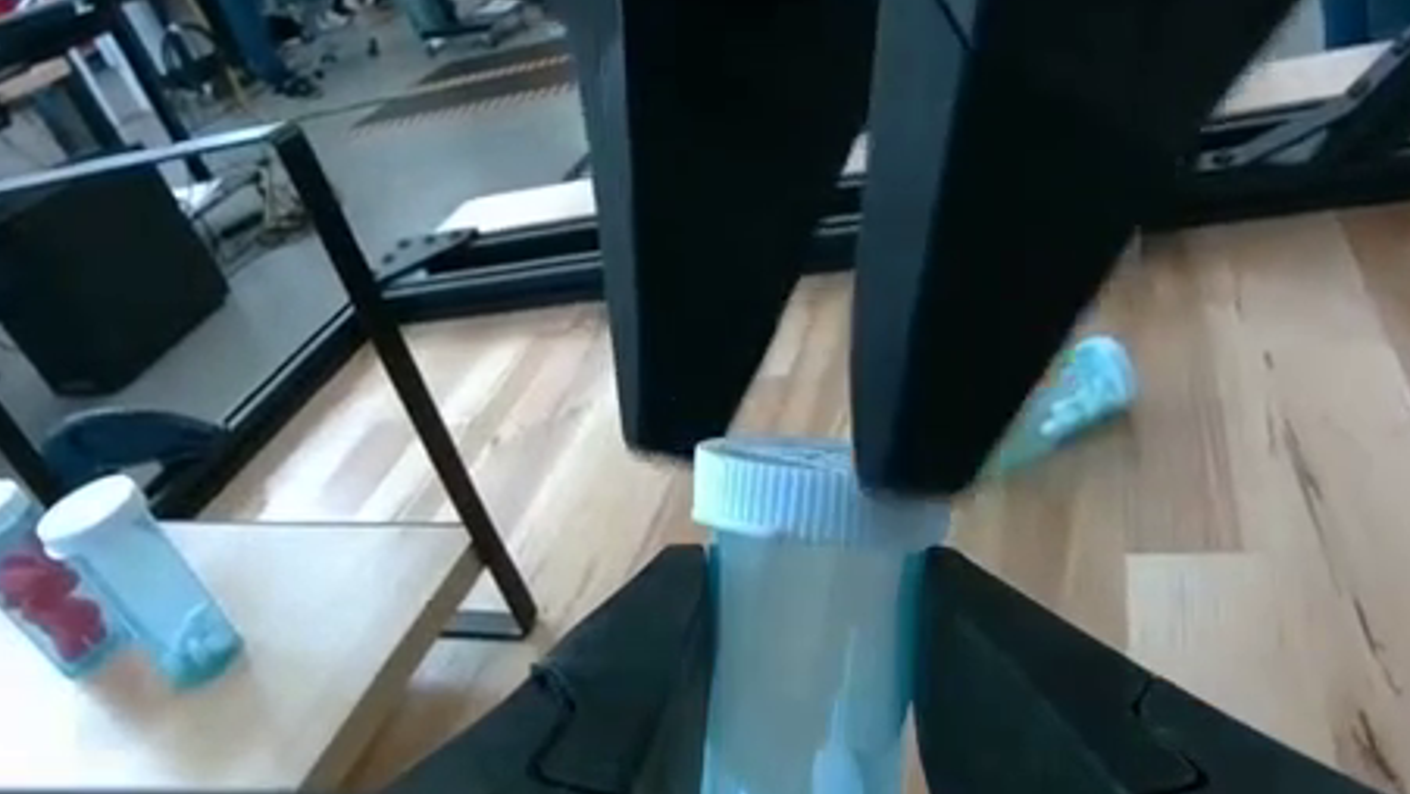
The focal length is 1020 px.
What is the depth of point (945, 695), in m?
0.090
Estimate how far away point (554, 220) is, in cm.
62.5
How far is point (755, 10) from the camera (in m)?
0.119
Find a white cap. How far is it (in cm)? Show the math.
Pixel: (776, 489)
Edge pixels: (696, 481), (942, 501)
Size in pixels = sqrt((942 - 696)^2 + (501 - 481)^2) = 247 px
Physical size ≈ 2.4 cm
Distance from the camera = focal length * physical size / size in pixels = 1020 * 2.4 / 247 = 9.9 cm
